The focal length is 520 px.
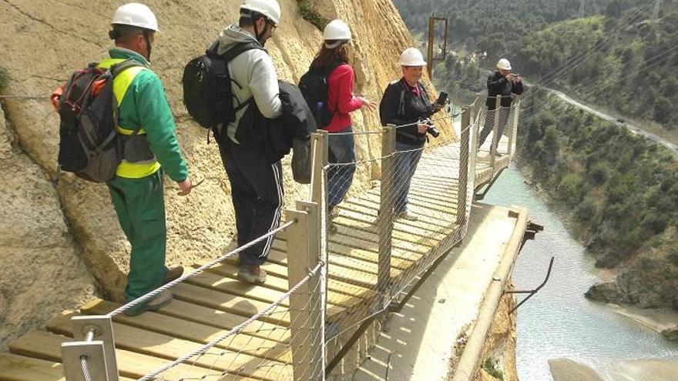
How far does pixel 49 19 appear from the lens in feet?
12.2

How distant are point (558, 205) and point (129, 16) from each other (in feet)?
151

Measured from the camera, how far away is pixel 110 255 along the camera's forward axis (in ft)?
11.7

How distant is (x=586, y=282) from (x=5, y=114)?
35899 mm

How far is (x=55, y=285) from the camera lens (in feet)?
11.0

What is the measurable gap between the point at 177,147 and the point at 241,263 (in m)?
1.16

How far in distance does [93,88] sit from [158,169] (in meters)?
0.60

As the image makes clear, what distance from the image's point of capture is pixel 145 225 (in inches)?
122

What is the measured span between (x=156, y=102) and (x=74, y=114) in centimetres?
44

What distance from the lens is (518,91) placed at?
9.51 metres

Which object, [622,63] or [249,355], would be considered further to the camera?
[622,63]

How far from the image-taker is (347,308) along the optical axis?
12.2ft

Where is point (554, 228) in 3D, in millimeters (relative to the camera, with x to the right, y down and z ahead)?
(17034, 2986, 40875)

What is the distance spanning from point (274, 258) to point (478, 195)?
5704 mm

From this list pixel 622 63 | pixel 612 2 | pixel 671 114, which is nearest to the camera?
pixel 671 114

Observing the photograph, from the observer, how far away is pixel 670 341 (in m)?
27.5

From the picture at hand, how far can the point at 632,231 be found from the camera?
35844 mm

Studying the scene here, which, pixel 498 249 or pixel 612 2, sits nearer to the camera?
pixel 498 249

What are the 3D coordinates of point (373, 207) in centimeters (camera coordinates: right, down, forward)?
(39, 19, 591)

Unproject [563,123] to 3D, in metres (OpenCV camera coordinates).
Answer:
(23.42, -6.99, 53.88)

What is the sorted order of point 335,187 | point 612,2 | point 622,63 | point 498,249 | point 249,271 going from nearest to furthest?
1. point 249,271
2. point 335,187
3. point 498,249
4. point 622,63
5. point 612,2

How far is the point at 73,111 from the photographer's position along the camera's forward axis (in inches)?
109

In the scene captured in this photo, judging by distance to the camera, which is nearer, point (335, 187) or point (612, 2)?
point (335, 187)
